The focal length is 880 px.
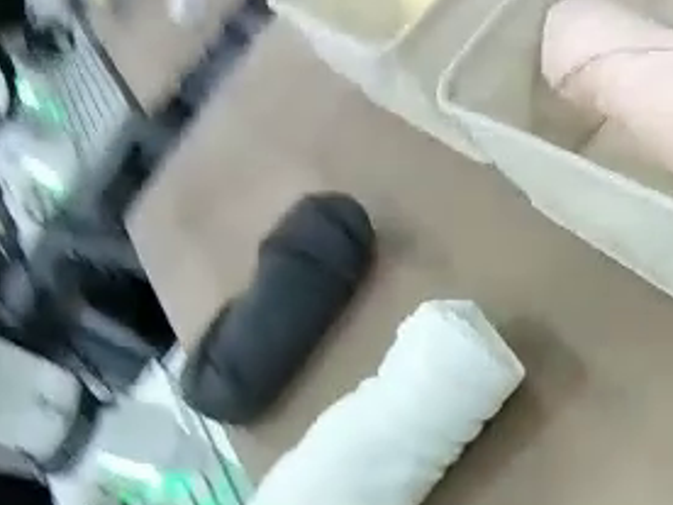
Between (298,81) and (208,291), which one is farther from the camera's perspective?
(298,81)

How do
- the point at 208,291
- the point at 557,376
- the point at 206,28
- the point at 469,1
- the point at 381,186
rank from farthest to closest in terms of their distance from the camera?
the point at 206,28
the point at 208,291
the point at 381,186
the point at 469,1
the point at 557,376

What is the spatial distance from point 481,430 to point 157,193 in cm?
70.7

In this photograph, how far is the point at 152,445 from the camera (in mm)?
1056

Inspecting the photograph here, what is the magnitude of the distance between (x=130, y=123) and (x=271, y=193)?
3.904 ft

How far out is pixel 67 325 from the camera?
2.271 meters

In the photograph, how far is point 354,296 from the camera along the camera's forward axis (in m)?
0.726

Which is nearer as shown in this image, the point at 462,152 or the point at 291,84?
the point at 462,152

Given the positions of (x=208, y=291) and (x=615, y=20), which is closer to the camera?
(x=615, y=20)

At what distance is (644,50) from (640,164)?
0.300 feet

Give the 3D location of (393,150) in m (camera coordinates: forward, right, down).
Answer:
(0.798, 0.050, -0.093)

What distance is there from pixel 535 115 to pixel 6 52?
0.714 metres

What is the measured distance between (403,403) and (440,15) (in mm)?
265

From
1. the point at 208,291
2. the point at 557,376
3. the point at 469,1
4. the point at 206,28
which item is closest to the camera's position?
the point at 557,376

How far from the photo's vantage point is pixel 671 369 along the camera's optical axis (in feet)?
1.563

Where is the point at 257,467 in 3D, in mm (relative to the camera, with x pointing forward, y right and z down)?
(708, -66, 174)

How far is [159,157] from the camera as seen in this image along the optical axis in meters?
2.064

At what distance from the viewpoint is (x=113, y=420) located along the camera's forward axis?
1.036m

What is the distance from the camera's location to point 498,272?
2.039ft

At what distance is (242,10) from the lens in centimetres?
193.6

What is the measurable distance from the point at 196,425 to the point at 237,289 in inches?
11.12

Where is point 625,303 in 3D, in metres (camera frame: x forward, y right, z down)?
(0.525, 0.177, 0.029)

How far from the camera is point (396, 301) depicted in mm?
686
